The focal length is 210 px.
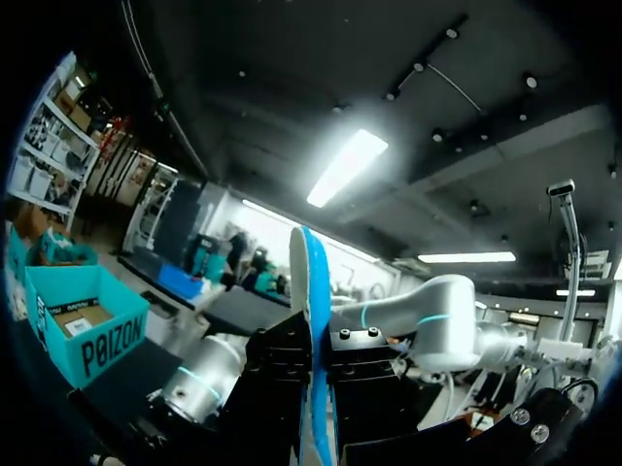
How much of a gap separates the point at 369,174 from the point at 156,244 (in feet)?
9.050

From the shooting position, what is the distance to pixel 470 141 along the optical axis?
4.495 feet

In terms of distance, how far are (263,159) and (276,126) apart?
3.315ft

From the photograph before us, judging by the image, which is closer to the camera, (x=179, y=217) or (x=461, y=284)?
(x=461, y=284)

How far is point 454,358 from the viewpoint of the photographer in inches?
9.58

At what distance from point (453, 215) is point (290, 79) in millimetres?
2892

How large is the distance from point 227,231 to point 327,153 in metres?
2.805

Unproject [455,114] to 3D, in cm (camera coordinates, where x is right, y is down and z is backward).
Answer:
(129.1, -116.1, -132.4)

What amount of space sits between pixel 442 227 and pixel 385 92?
2497mm

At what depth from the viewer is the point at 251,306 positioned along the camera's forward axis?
1862mm

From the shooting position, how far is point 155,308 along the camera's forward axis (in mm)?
1206

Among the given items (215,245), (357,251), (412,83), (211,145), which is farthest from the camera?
(357,251)

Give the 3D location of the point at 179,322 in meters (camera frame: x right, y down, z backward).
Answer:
(-1.033, 0.635, -1.197)

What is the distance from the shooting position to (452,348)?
250 millimetres

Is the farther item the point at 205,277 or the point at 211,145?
the point at 211,145

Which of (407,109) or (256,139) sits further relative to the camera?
(256,139)

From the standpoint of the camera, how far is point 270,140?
2.943 m

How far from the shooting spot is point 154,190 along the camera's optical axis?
126.89 inches

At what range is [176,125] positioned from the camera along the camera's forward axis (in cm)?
237.3

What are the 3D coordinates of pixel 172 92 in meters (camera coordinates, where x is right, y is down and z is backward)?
(-2.124, -2.149, -1.866)

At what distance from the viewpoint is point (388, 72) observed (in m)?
1.294

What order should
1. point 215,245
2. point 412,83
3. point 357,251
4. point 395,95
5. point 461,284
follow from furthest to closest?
point 357,251 → point 215,245 → point 395,95 → point 412,83 → point 461,284

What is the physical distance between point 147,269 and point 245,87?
2.372 metres
